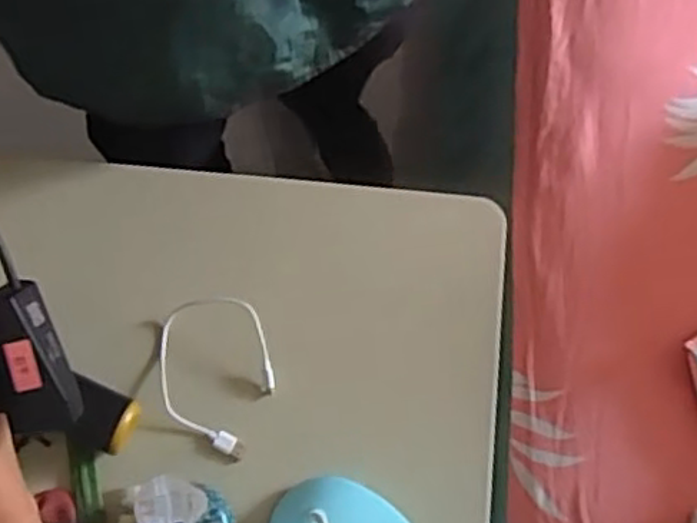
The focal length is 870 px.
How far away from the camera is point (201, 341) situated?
2.340 ft

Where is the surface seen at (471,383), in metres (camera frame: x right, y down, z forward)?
(0.097, 0.102, 0.734)

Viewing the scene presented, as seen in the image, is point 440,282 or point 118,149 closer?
point 440,282

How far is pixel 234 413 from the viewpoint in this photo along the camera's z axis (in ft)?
2.294

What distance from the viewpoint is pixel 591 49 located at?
2.644 ft

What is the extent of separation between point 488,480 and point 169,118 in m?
0.388

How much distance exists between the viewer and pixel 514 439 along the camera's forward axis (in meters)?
0.713

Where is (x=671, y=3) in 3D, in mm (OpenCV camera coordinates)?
(266, -214, 825)

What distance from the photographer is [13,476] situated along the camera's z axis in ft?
1.389

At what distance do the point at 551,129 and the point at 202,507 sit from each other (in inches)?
17.10

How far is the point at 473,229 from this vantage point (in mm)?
767

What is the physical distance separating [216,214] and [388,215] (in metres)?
0.148

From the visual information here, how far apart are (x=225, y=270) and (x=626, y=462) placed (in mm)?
353

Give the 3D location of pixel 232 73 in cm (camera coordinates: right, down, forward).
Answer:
(-9.2, -14.1, 68.0)

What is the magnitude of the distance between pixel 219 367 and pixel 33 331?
1.066 ft

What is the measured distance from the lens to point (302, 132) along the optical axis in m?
1.248

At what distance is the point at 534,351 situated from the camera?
729 millimetres

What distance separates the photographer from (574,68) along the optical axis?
80.3 cm

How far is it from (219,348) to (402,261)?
0.576ft
